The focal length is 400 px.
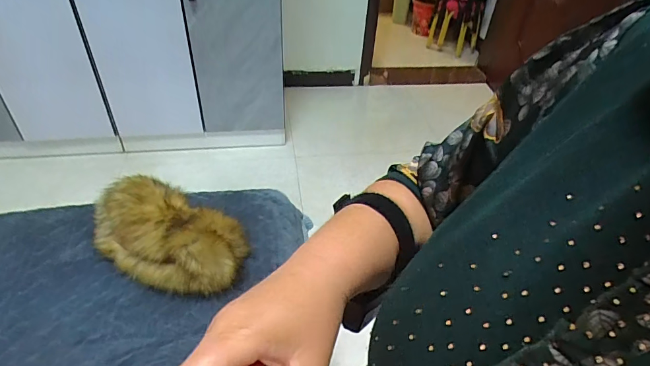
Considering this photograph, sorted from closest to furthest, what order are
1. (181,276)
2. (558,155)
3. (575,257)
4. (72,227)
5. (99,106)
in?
(575,257), (558,155), (181,276), (72,227), (99,106)

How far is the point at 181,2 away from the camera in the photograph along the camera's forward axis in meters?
1.53

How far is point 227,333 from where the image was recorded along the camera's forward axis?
22.4cm

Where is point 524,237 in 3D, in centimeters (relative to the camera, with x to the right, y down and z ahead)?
(8.6, 2.4, 17.2)

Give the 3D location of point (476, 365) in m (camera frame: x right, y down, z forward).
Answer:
(0.058, 0.070, 0.153)

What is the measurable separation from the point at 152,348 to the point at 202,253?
183 millimetres

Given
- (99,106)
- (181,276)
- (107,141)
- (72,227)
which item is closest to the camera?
(181,276)

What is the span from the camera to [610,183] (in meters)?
0.16

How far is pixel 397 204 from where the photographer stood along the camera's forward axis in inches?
13.18

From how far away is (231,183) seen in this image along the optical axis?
6.540ft

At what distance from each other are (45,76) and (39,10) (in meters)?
0.31

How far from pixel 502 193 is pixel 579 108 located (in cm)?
5.7

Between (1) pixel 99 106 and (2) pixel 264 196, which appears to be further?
(1) pixel 99 106

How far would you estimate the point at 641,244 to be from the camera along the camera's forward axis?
5.52 inches

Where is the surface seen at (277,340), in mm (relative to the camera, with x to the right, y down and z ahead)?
(-27, 89, 229)

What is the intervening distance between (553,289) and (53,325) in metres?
0.88

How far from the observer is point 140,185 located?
2.906 feet

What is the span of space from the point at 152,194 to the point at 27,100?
4.058 ft

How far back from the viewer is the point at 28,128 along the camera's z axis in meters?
1.79

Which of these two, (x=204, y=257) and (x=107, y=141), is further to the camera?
(x=107, y=141)

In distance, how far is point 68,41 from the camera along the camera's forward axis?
57.37 inches

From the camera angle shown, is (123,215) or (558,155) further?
(123,215)
